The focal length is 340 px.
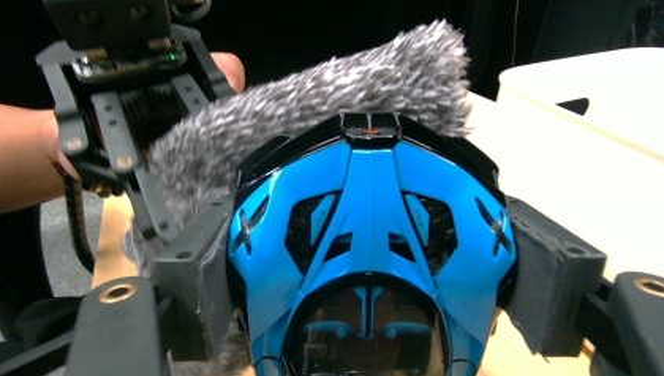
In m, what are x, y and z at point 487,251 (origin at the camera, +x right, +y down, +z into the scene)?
(0.032, 0.013, 0.071)

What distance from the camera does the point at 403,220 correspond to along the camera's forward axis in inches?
2.74

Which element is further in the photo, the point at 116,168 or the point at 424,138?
the point at 116,168

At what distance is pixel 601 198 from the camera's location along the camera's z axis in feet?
0.636

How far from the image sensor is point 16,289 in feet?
1.363

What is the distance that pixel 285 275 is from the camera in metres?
0.072

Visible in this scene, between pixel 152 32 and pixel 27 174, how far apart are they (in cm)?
20.2

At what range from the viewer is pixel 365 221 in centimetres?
7.0

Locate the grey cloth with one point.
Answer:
[331, 100]

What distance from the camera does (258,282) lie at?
0.072m

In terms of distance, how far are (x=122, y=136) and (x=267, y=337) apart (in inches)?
4.17

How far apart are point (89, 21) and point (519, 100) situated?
238 millimetres

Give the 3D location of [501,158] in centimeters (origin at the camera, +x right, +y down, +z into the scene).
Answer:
(13.1, -2.3, 26.4)

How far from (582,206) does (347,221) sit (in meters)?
0.202

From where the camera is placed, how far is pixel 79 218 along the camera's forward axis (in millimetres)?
269

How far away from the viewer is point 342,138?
0.071 m

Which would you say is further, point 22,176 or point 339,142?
point 22,176

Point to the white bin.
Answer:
[599,94]

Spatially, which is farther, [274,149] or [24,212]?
[24,212]
